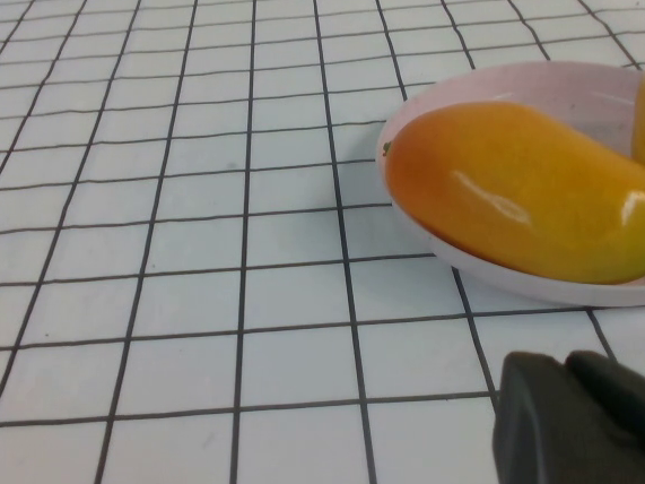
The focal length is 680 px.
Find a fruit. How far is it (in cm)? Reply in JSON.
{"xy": [503, 181], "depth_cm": 27.2}
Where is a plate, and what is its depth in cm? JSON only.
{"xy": [591, 96], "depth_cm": 37.6}
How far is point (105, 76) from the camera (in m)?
0.462
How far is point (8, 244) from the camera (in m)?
0.340
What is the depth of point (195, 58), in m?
0.470
